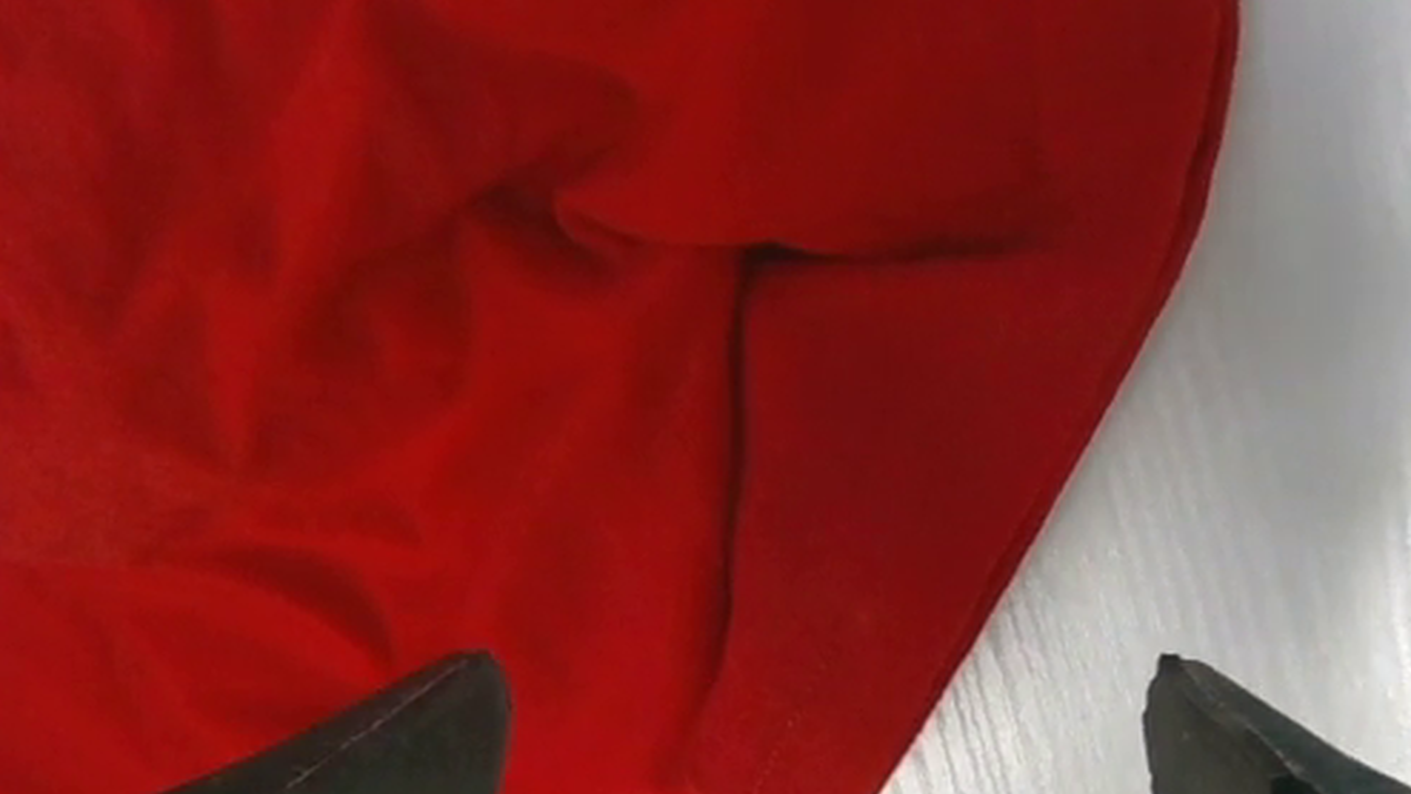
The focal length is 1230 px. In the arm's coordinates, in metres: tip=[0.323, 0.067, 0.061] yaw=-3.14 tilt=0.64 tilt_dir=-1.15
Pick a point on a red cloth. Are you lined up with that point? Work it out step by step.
Red cloth: pixel (369, 418)
Going straight down, the gripper lands at: (901, 581)
Gap right in the image: about -0.079 m
Gap up in the image: about 0.025 m
Image right, in the arm's axes = (cos(yaw), sin(yaw)) = (cos(-3.14), sin(-3.14)) = (-1.000, -0.002)
Image up, in the arm's axes = (-sin(yaw), cos(yaw)) = (0.002, -1.000)
Move = gap right * image right + gap up * image up = -0.079 * (-1.000, -0.002) + 0.025 * (0.002, -1.000) = (0.079, -0.025) m
Target = tip + move = (0.323, 0.067) + (0.079, -0.025) = (0.402, 0.042) m
Distance to move = sqrt(0.079^2 + (-0.025)^2) = 0.083 m
Lined up (within 0.02 m)? 0.083 >= 0.02, so no
